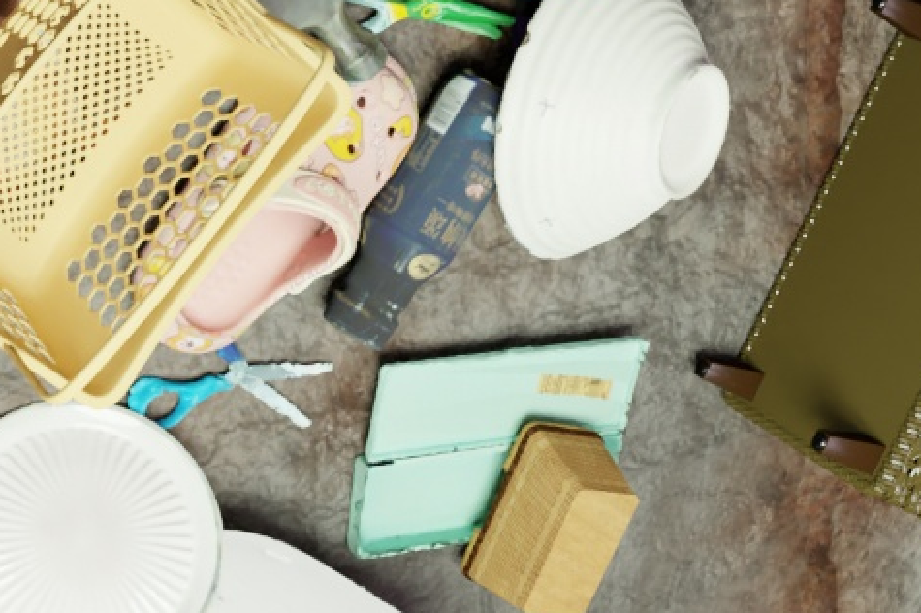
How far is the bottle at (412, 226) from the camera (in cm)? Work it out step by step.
Edges: (496, 86), (351, 336)
Real size ≈ 16.1 cm
Apparent size = √((496 − 351)² + (336 − 86)²) = 289 px
Focal length ≈ 1780 px
Distance from the camera = focal length × real size / apparent size = 1780 × 16.1 / 289 = 99.2 cm
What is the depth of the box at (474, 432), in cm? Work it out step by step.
Edges: (351, 549), (646, 341)
Real size ≈ 22.2 cm
Apparent size = √((646 − 351)² + (549 − 341)²) = 361 px
Distance from the camera = focal length × real size / apparent size = 1780 × 22.2 / 361 = 109.5 cm
